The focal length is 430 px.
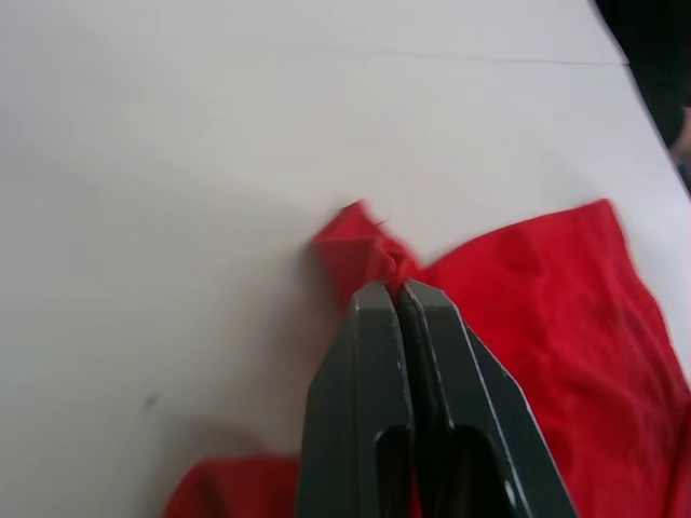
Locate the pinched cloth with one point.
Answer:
(362, 243)

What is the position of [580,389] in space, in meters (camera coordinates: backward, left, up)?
(-0.177, -0.099, -0.055)

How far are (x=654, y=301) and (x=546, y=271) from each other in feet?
0.36

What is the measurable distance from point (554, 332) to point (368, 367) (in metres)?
0.15

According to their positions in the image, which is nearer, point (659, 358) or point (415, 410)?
point (415, 410)

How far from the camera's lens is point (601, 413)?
7.07 inches

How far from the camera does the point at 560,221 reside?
22.9 cm

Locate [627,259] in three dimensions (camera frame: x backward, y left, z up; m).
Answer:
(-0.252, -0.169, -0.001)

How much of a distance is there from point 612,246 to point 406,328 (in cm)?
22.6

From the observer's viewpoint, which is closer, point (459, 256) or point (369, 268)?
point (369, 268)

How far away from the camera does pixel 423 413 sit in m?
0.06

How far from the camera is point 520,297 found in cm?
18.0

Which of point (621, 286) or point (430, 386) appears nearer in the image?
point (430, 386)

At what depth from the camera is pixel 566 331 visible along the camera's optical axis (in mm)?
188

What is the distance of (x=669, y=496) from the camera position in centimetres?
19.5

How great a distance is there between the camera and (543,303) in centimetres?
18.4

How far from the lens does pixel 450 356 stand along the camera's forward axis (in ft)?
0.21
